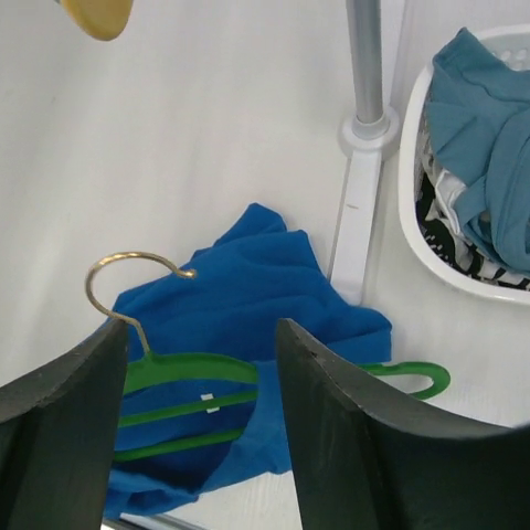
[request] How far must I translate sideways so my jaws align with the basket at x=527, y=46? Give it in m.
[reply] right 0.275 meters
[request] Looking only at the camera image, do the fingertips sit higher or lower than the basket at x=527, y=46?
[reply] lower
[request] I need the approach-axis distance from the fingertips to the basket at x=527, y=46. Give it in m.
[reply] 0.301 meters
